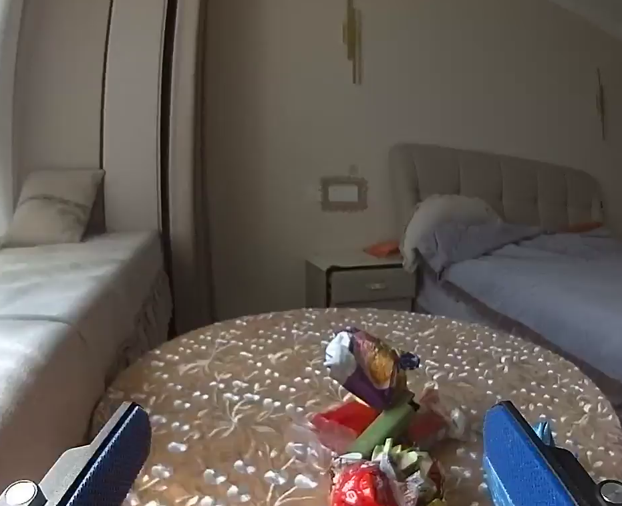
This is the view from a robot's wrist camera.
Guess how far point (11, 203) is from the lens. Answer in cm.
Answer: ~141.9 centimeters.
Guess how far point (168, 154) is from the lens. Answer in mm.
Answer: ~1583 millimeters.
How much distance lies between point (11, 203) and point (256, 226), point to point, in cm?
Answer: ~122.7 centimeters.
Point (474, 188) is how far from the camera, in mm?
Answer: ~2304 millimeters.
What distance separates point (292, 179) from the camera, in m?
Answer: ~2.136 meters.
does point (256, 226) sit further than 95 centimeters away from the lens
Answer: Yep.
